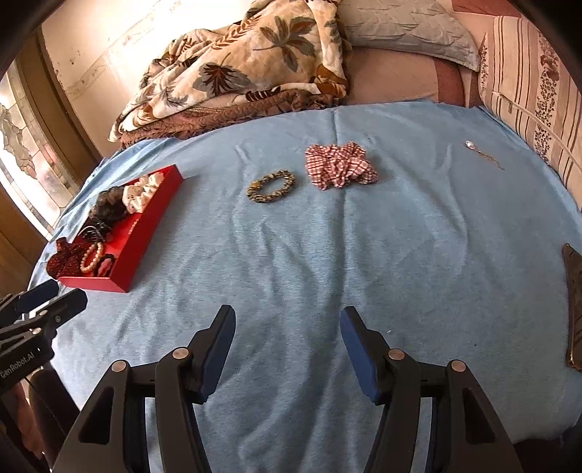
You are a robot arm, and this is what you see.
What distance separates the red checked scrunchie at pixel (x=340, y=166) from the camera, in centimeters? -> about 24.1 centimeters
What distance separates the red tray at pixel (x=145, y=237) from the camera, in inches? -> about 10.6 inches
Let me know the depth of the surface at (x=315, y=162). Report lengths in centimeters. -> about 25.5 centimeters
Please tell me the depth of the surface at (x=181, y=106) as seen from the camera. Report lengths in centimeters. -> about 45.1 centimeters
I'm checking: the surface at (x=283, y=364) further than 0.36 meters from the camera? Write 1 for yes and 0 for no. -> 0
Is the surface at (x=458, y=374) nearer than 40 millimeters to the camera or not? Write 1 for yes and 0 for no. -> 0
